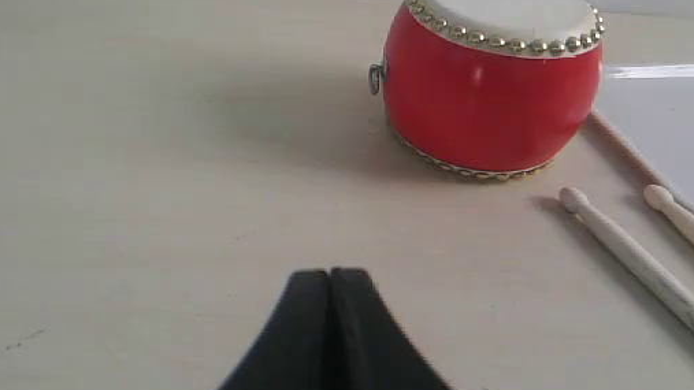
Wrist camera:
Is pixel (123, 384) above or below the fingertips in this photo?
below
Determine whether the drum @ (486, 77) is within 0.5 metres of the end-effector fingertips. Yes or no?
yes
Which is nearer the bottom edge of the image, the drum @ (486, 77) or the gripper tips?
the gripper tips
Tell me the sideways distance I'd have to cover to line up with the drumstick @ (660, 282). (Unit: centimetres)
18.4 centimetres to the right
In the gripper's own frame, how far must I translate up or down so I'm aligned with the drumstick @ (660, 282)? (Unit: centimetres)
13.3 centimetres down
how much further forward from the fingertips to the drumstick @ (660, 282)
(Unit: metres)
0.221 metres
